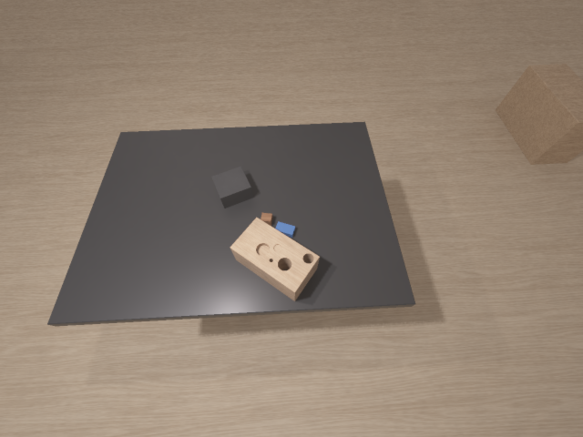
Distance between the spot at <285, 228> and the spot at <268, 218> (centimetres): 5.4
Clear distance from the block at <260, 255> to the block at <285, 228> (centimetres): 2.1
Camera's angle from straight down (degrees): 30
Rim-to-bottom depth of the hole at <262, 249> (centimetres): 1.3
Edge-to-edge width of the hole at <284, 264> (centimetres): 3.1
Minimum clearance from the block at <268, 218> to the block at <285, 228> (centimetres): 1.7
